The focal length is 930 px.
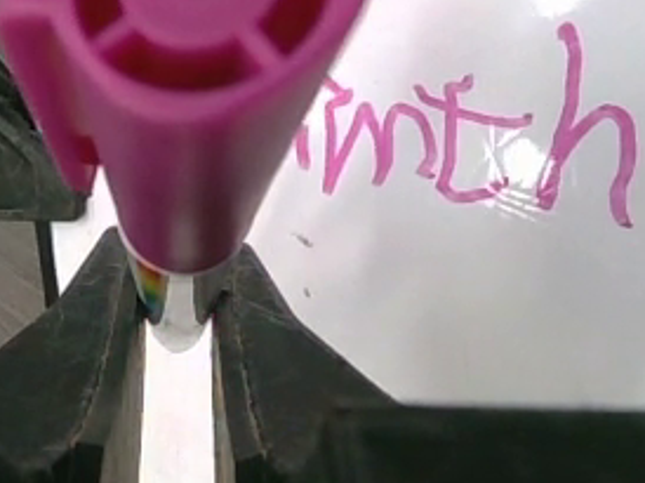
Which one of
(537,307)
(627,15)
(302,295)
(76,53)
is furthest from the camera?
(302,295)

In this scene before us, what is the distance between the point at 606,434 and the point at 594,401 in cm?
17.1

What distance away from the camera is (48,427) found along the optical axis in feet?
0.236

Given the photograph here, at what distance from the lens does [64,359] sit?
90 millimetres

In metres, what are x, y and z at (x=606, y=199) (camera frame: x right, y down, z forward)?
(0.055, -0.009, 0.190)

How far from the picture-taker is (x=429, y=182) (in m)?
0.206

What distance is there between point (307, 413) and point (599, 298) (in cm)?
12.9

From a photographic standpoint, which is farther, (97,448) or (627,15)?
(627,15)

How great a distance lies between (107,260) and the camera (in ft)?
0.408

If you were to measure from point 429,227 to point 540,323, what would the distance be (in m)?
0.030

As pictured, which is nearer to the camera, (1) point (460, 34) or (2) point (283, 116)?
(2) point (283, 116)

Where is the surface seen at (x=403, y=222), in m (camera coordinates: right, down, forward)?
(0.018, -0.005, 0.212)

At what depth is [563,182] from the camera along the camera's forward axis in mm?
193

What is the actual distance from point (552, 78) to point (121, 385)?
127 millimetres

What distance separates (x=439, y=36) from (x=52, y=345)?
12.5cm

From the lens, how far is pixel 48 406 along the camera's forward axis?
0.078m

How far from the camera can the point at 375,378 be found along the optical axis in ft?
0.738

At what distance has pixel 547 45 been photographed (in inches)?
7.31

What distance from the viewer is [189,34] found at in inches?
1.85

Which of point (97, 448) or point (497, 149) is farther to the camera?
point (497, 149)

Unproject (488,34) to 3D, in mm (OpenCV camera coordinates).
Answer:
(33, -42, 190)

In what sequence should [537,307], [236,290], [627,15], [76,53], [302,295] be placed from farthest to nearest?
1. [302,295]
2. [537,307]
3. [627,15]
4. [236,290]
5. [76,53]

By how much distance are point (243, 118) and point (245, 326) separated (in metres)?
0.054
